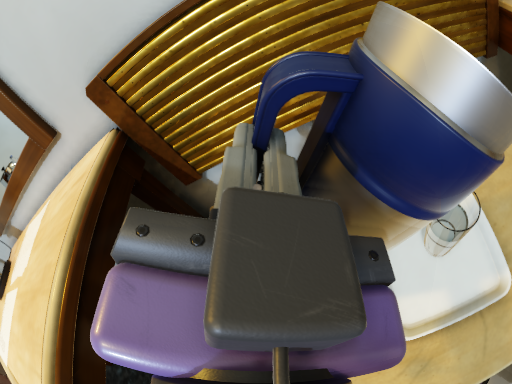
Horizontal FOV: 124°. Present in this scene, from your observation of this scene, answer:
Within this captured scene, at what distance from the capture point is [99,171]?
0.33 metres

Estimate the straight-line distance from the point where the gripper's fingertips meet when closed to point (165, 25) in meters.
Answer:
0.28

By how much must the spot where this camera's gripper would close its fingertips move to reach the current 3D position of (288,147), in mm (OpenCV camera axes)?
(73, -69, 372)

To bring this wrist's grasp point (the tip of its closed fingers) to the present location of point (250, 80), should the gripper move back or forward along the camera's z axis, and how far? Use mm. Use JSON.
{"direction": "forward", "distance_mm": 222}

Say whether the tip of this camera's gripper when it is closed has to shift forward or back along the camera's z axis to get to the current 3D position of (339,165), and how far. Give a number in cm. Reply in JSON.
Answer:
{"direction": "back", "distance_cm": 3.4}

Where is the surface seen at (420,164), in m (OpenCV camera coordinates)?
(0.070, -0.012, 0.083)

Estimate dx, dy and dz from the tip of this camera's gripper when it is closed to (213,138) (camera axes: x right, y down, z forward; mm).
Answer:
(-86, -75, 307)

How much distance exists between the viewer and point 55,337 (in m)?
0.17

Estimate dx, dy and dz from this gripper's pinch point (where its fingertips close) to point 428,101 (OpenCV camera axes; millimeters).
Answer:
(65, -2, -86)

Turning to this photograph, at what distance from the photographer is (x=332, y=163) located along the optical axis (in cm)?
12.6

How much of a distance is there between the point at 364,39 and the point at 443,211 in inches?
3.94

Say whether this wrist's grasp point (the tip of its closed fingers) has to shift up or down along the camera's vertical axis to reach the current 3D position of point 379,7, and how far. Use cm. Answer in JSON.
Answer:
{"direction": "up", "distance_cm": 5.3}

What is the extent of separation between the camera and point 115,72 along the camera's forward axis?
0.32 m

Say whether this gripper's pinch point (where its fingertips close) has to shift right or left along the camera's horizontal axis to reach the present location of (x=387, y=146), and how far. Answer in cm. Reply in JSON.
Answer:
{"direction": "right", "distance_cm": 5.6}

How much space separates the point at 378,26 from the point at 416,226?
0.11 meters

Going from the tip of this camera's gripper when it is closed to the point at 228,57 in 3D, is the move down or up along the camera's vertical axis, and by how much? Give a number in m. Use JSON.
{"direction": "up", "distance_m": 0.185}

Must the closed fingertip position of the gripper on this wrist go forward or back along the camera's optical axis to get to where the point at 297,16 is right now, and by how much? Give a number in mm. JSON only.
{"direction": "forward", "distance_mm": 135}

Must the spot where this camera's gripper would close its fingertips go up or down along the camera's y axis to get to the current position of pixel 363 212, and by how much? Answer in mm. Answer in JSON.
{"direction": "down", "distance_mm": 44}

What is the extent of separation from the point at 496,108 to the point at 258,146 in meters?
0.12

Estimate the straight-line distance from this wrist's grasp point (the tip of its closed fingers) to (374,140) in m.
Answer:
0.08
